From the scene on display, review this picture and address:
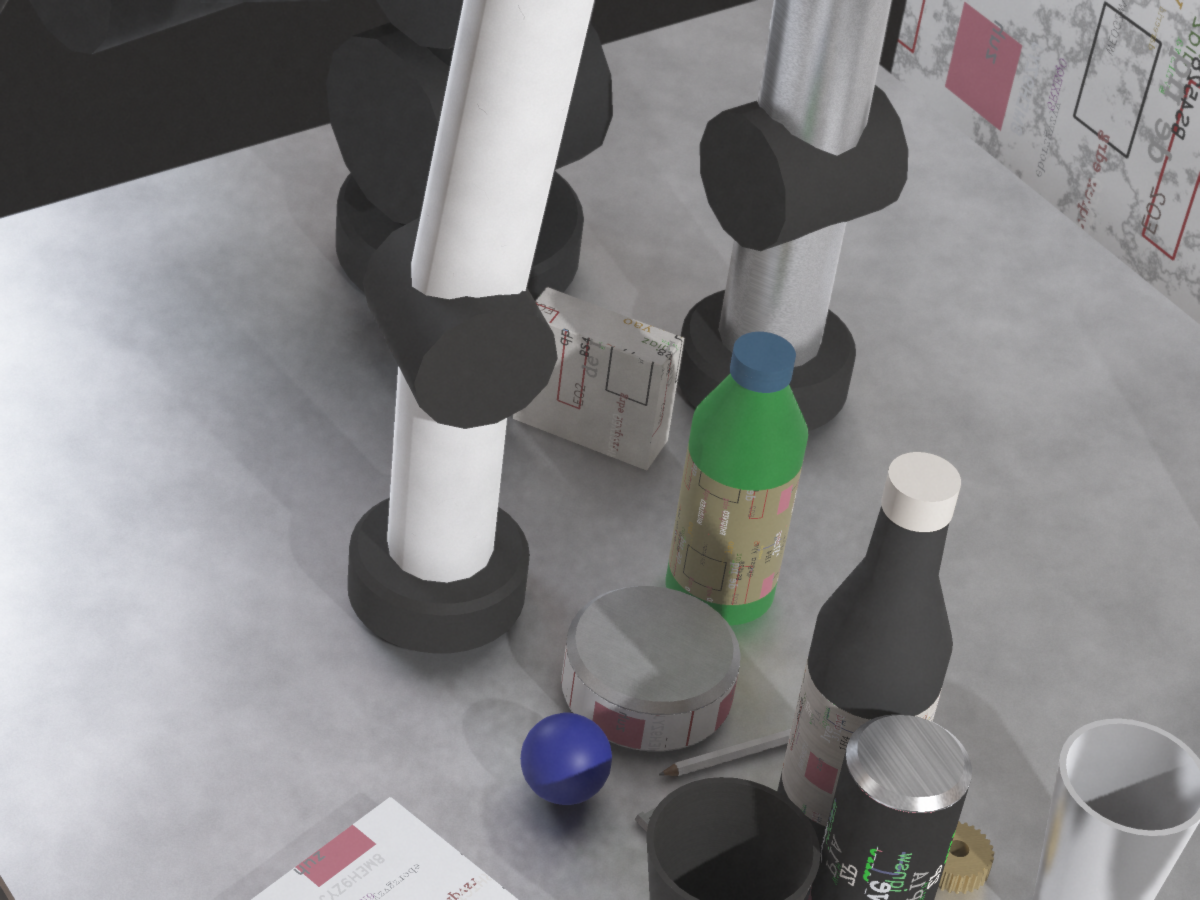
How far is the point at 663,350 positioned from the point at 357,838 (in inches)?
12.83

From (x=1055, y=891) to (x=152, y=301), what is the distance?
615 mm

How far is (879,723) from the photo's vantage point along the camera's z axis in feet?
3.456

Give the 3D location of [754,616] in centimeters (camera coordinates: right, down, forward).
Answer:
(7.9, 8.5, 127.8)

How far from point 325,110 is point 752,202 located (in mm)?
1817

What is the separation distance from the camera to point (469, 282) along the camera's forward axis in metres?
1.107

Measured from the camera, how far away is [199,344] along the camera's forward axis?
139.6 cm

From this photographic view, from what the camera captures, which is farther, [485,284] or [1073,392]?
[1073,392]

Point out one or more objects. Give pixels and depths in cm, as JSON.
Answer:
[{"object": "ball", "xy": [566, 758], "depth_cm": 114.9}]

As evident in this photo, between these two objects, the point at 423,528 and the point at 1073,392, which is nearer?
the point at 423,528

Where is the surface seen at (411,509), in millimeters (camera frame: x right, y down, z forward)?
(-90, 29, 1203)

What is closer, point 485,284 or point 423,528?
point 485,284

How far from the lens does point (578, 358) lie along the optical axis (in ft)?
4.358

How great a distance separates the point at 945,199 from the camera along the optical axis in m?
1.573

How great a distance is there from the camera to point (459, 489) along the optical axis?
46.78 inches

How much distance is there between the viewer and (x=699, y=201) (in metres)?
1.545

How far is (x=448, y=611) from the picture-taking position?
1218 millimetres

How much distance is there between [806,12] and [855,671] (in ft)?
1.150
